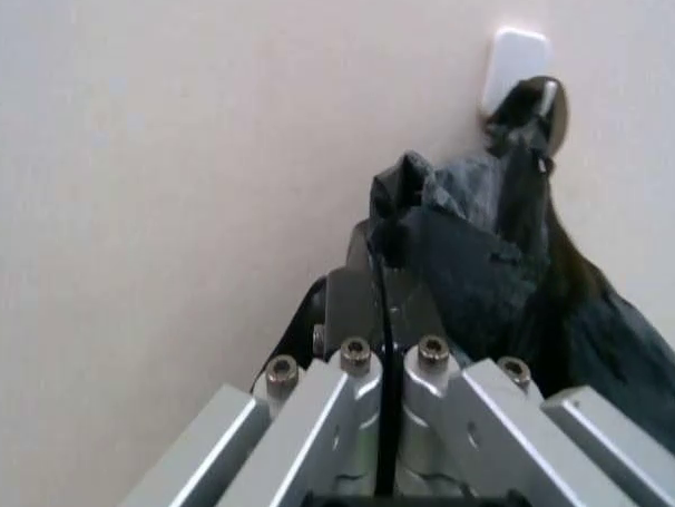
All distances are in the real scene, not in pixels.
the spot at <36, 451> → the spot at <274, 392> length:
0.264 m
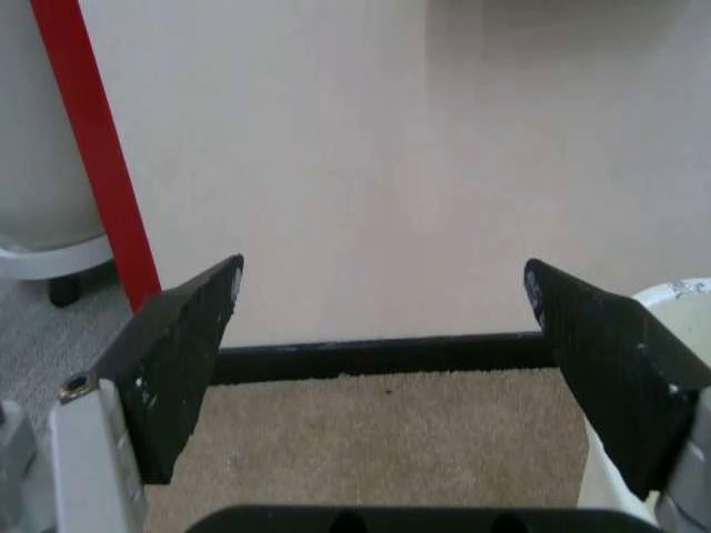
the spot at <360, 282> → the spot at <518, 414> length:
0.275 m
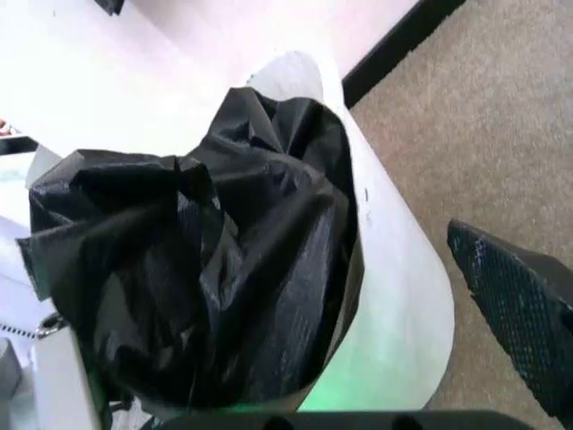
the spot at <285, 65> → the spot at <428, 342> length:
0.249 m
